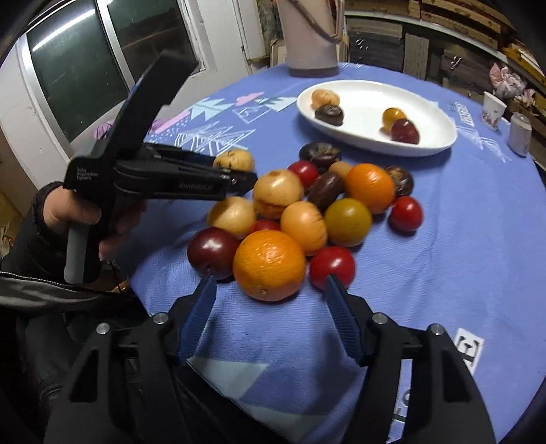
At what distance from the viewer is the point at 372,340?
0.07 metres

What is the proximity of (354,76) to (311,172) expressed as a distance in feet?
1.68

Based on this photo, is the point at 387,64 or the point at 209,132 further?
the point at 387,64

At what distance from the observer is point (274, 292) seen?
122mm

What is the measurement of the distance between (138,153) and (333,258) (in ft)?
0.51

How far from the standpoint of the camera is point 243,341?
0.13 m

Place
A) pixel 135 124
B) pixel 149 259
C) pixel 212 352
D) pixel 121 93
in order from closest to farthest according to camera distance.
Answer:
pixel 135 124 < pixel 212 352 < pixel 149 259 < pixel 121 93

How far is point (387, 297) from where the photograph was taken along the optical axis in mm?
128

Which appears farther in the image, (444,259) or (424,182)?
(424,182)

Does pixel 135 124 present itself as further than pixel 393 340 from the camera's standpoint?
Yes

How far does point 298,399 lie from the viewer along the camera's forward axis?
0.10 meters

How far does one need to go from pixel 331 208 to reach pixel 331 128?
0.12m

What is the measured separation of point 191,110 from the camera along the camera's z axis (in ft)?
1.41

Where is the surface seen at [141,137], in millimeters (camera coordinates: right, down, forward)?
(-84, -57, 110)

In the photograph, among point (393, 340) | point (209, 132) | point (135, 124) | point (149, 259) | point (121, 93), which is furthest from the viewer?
point (121, 93)

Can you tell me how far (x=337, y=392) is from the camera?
0.09 meters

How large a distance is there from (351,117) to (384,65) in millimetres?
1303

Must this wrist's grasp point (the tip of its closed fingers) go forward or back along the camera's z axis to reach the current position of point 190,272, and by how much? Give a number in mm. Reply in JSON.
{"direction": "forward", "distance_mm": 39}

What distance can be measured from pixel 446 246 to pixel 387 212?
0.220 ft

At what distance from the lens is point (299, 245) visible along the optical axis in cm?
14.1

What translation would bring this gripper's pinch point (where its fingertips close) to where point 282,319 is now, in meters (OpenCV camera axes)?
(0.008, 0.028, 0.005)

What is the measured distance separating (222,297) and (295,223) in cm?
7.8

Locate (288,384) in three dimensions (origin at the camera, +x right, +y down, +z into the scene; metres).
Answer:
(0.011, 0.099, 0.103)

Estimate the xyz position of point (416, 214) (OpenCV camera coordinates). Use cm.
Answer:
(11.9, -0.9, 14.0)

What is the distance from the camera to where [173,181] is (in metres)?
0.13

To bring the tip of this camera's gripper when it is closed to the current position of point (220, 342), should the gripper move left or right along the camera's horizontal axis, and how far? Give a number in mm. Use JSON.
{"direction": "left", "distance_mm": 35}

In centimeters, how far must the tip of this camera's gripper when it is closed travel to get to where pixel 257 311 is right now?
2.9
